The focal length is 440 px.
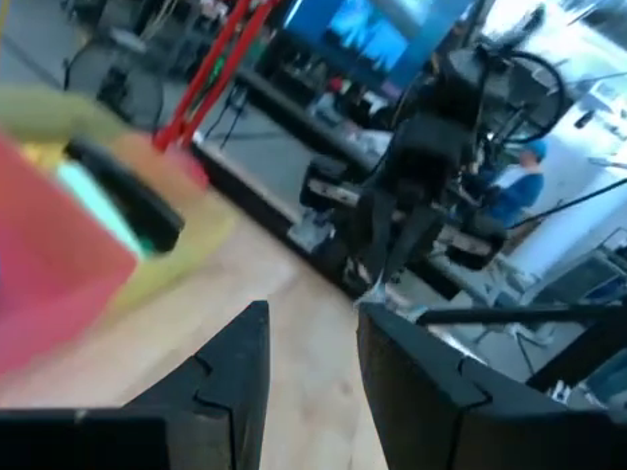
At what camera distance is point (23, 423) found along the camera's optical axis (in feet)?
0.110

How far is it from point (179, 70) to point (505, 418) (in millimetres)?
4498

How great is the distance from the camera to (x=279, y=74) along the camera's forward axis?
105.5 centimetres

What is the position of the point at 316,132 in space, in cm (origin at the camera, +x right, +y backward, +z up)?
(0.3, -100.4, 23.5)

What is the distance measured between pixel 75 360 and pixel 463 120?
0.374m

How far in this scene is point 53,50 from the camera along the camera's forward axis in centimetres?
306.3

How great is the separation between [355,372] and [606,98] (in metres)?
4.983

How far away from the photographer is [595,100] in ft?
14.654

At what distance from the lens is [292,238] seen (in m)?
0.703

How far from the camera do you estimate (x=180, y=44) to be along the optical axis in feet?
12.966

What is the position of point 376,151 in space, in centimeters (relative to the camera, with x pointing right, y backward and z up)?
(15.2, -109.5, 20.7)

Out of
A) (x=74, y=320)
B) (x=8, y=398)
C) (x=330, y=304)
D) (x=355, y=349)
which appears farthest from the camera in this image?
(x=330, y=304)

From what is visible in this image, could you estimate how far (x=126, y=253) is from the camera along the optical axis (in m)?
0.323

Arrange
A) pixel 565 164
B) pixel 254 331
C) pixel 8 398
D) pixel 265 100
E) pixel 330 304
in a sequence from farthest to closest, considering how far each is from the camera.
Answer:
1. pixel 565 164
2. pixel 265 100
3. pixel 330 304
4. pixel 8 398
5. pixel 254 331

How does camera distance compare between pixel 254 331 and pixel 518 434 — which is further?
pixel 254 331

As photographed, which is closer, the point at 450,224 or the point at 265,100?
the point at 450,224

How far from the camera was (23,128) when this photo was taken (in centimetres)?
45.2

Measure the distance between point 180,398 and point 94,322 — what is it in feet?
1.061

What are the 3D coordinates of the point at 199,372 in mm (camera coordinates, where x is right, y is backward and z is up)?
(-18, -68, -22)

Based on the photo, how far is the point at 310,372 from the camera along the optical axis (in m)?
0.474

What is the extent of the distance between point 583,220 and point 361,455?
4884 millimetres

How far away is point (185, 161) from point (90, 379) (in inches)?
16.44

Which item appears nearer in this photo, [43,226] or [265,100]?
[43,226]
